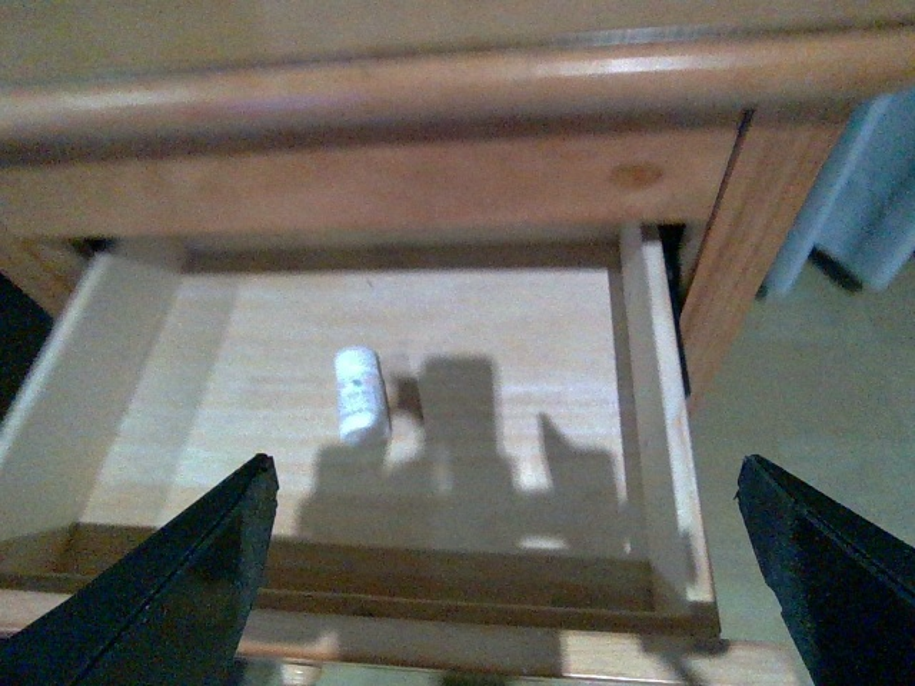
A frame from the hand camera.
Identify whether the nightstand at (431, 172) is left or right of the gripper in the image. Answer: Left.
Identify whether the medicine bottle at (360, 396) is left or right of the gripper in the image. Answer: Left.
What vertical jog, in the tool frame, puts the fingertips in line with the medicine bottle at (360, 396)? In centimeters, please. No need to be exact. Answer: 11 cm down.
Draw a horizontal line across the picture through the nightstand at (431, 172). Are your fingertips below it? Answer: Yes.
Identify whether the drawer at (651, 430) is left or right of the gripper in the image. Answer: Right.
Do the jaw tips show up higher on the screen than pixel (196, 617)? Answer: Yes.
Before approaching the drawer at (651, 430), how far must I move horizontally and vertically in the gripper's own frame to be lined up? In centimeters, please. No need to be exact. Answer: 9 cm right and 11 cm down.
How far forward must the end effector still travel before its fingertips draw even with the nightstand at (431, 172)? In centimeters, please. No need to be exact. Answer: About 17 cm.
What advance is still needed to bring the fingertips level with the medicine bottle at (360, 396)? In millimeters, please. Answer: About 188 mm.
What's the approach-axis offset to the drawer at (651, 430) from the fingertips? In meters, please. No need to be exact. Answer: About 0.15 m.
